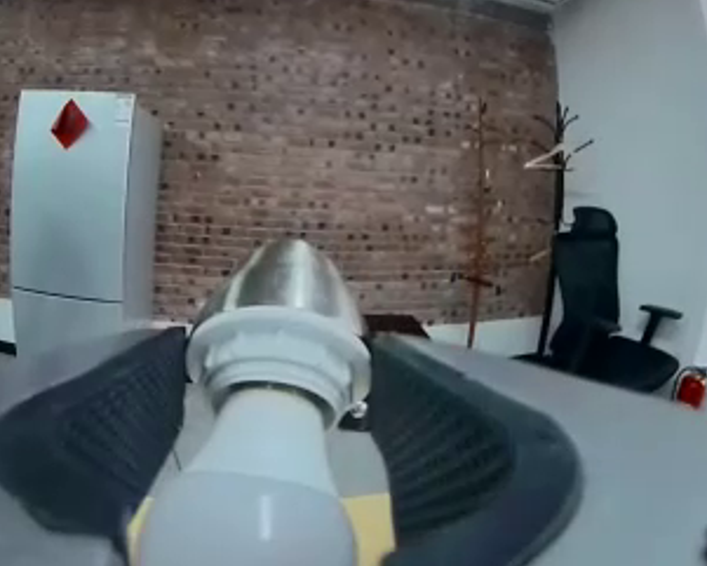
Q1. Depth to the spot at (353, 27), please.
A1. Approximately 68.5 inches.

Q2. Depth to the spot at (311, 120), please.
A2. Approximately 72.5 inches.

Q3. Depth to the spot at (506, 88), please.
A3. Approximately 83.4 inches.

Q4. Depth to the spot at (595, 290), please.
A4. Approximately 75.0 inches.

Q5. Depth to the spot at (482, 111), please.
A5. Approximately 78.4 inches.

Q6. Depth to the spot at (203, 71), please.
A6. Approximately 63.0 inches.

